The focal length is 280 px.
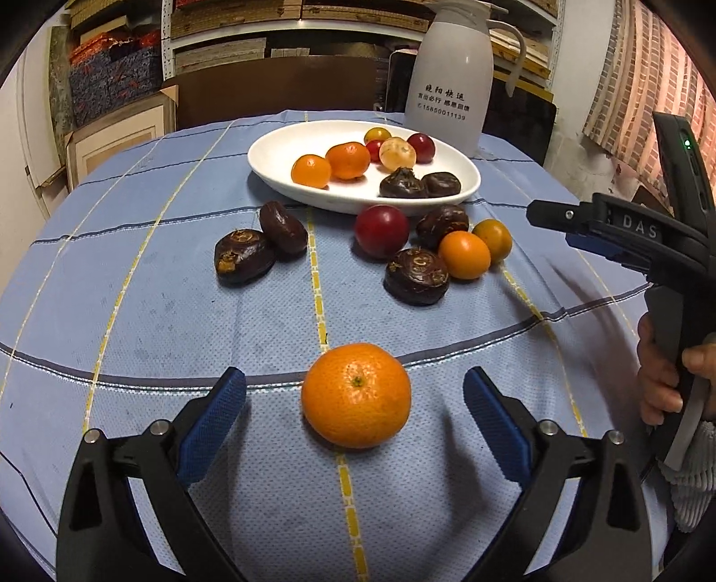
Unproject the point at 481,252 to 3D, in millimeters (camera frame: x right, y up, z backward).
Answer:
(91, 30, -180)

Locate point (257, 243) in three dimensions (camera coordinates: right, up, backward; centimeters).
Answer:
(-6.3, 3.3, -16.9)

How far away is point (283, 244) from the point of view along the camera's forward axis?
0.568ft

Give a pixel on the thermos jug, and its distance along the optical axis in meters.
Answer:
(452,75), 0.293 meters

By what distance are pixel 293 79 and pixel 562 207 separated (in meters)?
1.125

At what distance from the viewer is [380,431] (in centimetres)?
9.6

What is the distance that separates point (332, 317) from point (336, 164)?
161 millimetres

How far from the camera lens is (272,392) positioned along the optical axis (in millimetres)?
130

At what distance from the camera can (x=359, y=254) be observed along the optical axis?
204 millimetres

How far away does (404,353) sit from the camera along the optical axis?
0.499 feet

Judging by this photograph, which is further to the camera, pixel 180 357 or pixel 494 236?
pixel 494 236

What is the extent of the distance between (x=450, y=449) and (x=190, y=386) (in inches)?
5.52

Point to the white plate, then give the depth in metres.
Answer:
(277, 152), 0.292 metres

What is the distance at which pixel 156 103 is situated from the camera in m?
0.675

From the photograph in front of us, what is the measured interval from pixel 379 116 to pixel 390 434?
601 millimetres

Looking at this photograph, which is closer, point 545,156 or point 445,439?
point 445,439

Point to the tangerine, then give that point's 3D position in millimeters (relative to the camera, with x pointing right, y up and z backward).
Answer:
(355,396), at (1, -37, -97)

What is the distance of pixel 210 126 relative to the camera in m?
0.442

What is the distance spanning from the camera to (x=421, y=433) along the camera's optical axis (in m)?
0.122

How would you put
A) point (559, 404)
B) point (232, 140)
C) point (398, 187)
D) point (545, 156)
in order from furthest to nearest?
point (545, 156)
point (232, 140)
point (398, 187)
point (559, 404)
